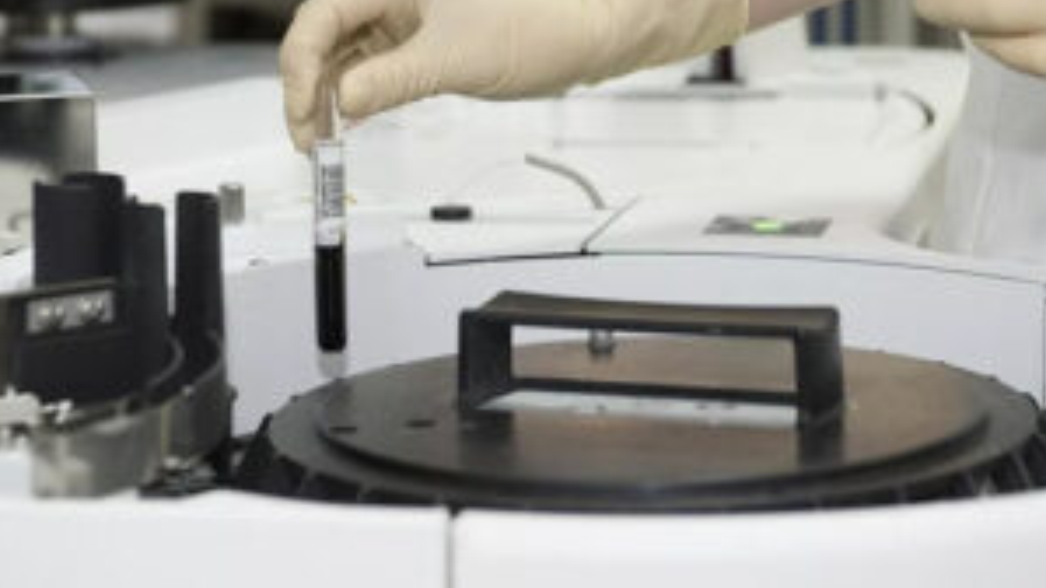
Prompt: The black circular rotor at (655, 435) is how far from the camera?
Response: That's 161 cm.

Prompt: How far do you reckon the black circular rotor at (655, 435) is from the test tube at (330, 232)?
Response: 24 cm

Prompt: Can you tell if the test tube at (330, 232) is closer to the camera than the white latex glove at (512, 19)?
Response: Yep.

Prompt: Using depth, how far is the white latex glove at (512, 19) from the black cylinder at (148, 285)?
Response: I get 55 cm.

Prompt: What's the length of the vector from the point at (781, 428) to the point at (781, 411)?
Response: Around 3 cm.

